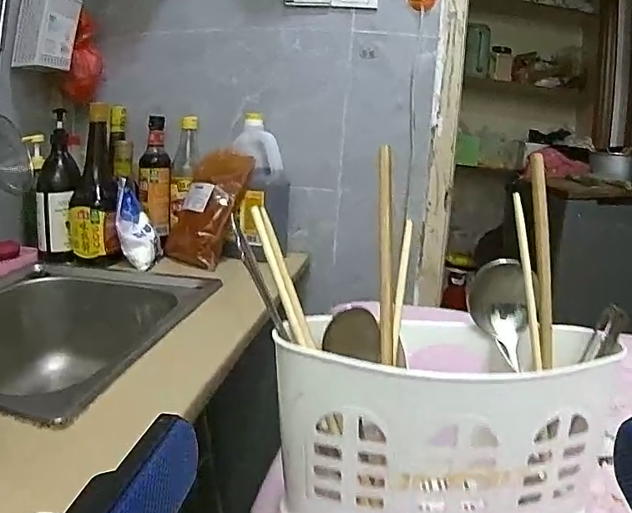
Of the point at column 240, row 326 and the point at column 35, row 153, is the latter farther from the camera?
(a) Yes
(b) No
(a) Yes

Which sits in front relative to the camera, the point at column 541, row 33 or the point at column 432, row 270?
(a) the point at column 541, row 33
(b) the point at column 432, row 270
(b) the point at column 432, row 270

distance from camera to the point at column 236, row 62?
(a) 910 millimetres
(b) 448 millimetres
(c) 1848 millimetres
(a) 910 millimetres

Looking at this photo, what's the depth of the point at column 146, row 87?
(a) 947 millimetres
(b) 1672 millimetres
(c) 537 millimetres
(d) 2950 millimetres
(a) 947 millimetres

How far does the camera sit from the point at column 374, row 62?
(a) 2835 millimetres
(b) 1576 millimetres
(c) 876 millimetres
(d) 487 millimetres
(c) 876 millimetres

